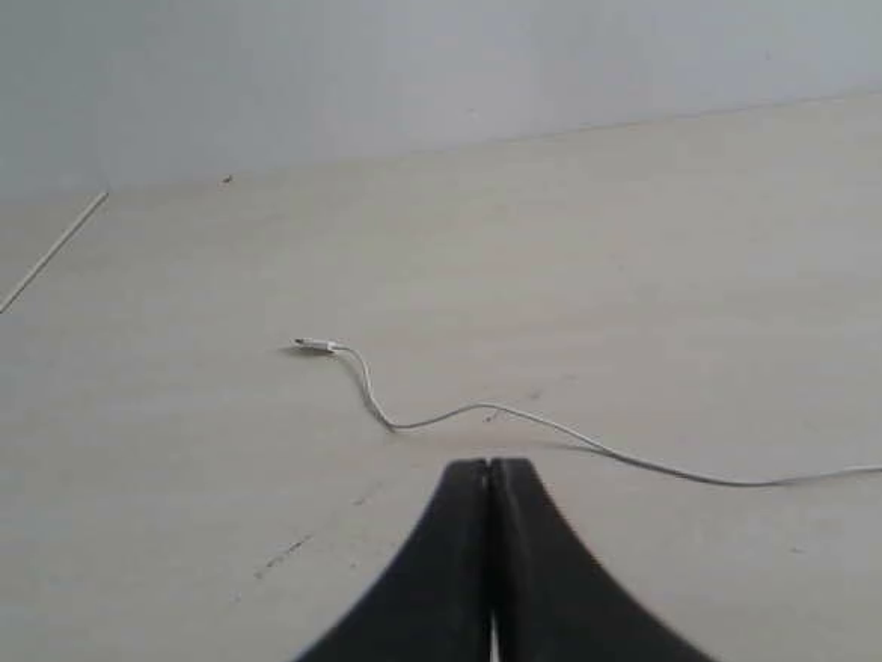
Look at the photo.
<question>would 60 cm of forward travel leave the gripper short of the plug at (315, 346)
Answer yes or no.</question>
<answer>No.</answer>
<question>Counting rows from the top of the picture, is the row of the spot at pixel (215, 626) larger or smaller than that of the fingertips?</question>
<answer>Larger.</answer>
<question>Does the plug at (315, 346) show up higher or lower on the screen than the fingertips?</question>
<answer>Higher.</answer>
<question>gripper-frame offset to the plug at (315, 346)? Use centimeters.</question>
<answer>10.4 left, 10.8 down, 32.7 forward</answer>
